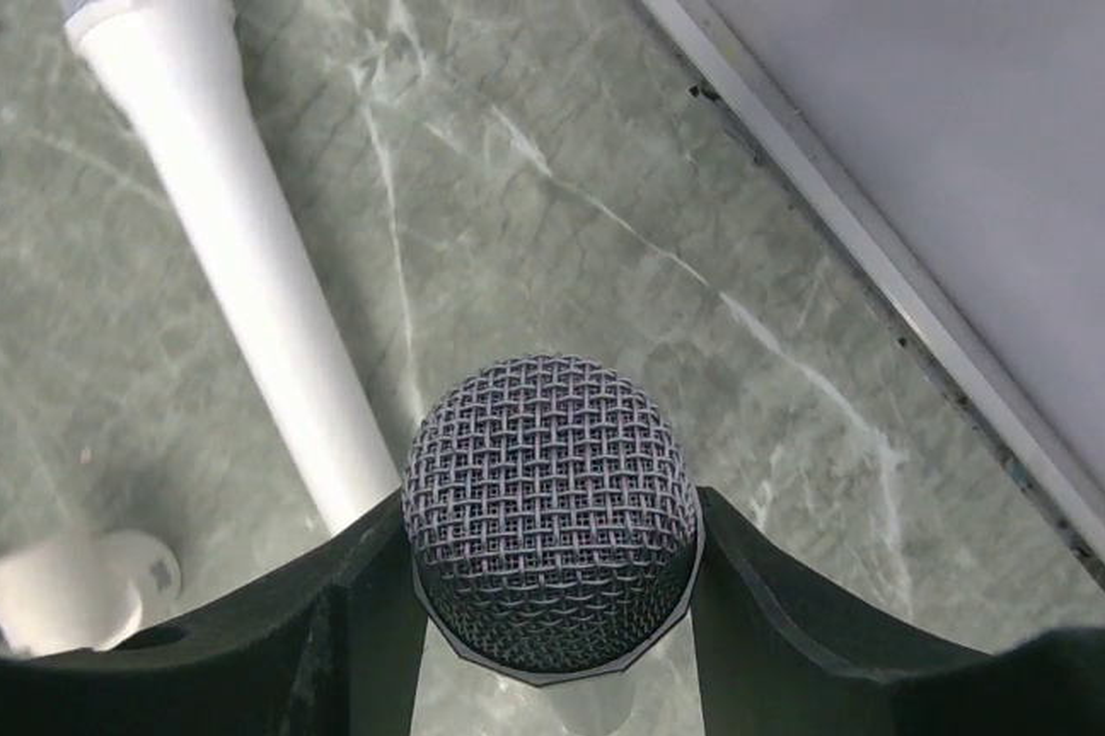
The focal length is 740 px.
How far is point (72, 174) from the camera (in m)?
0.268
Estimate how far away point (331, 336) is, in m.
0.261
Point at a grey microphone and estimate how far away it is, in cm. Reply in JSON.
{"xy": [548, 493], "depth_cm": 10.2}
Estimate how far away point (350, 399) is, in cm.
26.3
